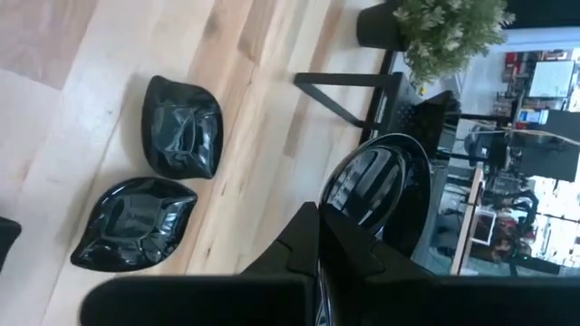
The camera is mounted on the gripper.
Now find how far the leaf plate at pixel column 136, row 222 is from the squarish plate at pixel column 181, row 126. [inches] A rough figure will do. About 4 inches
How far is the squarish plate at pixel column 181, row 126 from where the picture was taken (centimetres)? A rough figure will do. About 27 centimetres
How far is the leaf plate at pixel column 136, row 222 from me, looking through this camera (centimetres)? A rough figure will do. About 25 centimetres
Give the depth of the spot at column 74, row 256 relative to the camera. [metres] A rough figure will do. About 0.22 metres
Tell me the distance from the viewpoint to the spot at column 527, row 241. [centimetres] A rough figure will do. About 266 centimetres
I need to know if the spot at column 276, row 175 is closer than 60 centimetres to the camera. Yes
